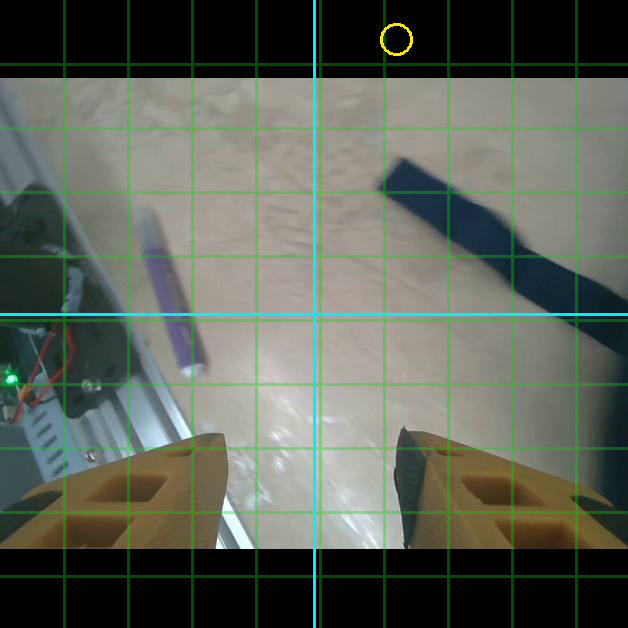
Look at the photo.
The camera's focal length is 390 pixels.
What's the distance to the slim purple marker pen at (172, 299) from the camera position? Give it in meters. About 0.268 m
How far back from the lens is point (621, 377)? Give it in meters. About 0.190 m
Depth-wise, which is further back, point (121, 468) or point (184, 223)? Point (184, 223)
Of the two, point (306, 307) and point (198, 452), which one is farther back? Point (306, 307)
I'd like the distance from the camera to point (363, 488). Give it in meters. About 0.221 m
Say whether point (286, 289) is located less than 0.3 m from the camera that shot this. Yes
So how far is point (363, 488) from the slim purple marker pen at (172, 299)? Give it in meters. About 0.174 m
